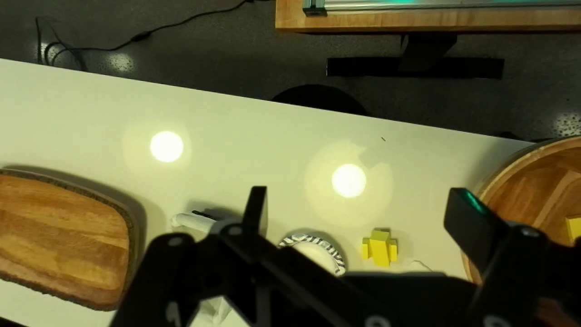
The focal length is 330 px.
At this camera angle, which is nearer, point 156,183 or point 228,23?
point 156,183

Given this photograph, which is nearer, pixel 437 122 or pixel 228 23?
pixel 437 122

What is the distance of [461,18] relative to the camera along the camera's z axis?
0.547 metres

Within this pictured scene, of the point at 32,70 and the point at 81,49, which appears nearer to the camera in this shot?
the point at 32,70

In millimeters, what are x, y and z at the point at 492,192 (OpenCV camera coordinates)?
(263, 37, 438)

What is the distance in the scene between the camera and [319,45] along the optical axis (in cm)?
141.2

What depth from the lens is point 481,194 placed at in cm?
44.6

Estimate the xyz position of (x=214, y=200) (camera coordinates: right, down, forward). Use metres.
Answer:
(-0.163, 0.074, 0.692)

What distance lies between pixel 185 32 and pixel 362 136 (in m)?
1.279

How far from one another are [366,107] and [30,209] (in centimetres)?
112.8

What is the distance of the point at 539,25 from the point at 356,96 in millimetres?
850

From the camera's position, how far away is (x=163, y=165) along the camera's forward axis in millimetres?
709

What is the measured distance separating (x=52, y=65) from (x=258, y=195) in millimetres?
2123

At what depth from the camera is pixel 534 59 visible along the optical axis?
1199mm

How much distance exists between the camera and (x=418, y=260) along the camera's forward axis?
611 mm

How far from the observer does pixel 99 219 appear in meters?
0.708

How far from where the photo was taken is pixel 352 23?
23.23 inches

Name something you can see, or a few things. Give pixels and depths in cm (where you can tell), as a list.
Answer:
- tray (59, 240): 74.3 cm
- block (380, 248): 59.0 cm
- dish (317, 254)
- large round light-brown wooden bowl (544, 191): 53.3 cm
- white bench (263, 141): 65.1 cm
- basket (194, 222): 60.4 cm
